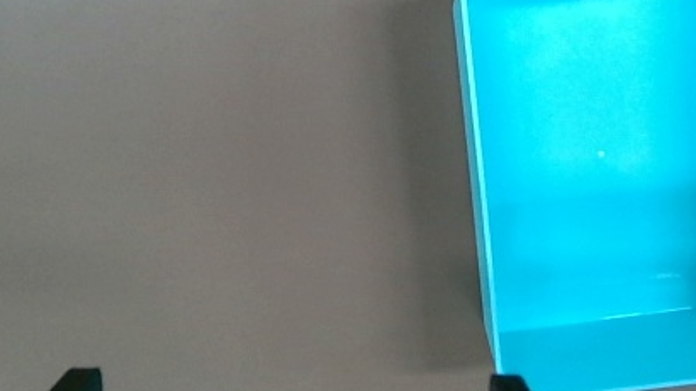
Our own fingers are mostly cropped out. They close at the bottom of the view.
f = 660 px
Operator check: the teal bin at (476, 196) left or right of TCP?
right
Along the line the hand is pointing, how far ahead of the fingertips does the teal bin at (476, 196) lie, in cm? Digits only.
36.4
